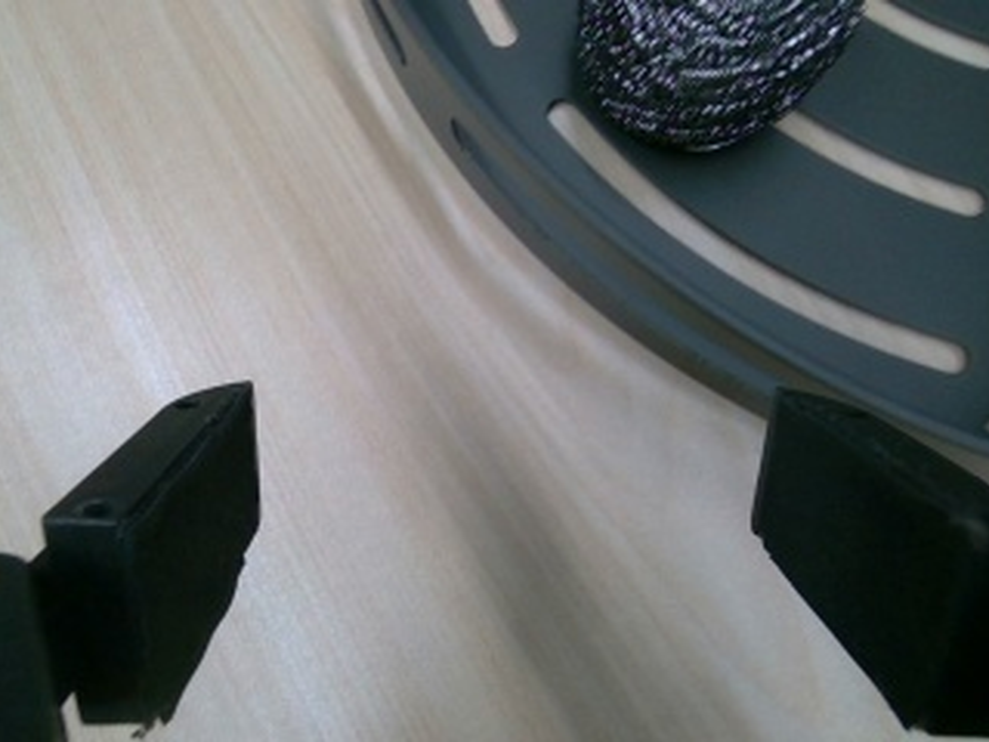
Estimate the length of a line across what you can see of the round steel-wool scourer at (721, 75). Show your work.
True size ≈ 5.1 cm
Opposite edges: (585, 75), (820, 75)
Size in the image = 820 - 585 = 235 px
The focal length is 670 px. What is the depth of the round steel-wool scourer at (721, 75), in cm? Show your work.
Depth = focal length · true size / size in the image = 670 · 5.1 / 235 = 14.5 cm
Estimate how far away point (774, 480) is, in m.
0.092
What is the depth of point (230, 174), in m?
0.179
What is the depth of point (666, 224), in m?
0.169
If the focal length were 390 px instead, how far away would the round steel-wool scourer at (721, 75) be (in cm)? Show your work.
Depth = focal length · true size / size in the image = 390 · 5.1 / 235 = 8.5 cm
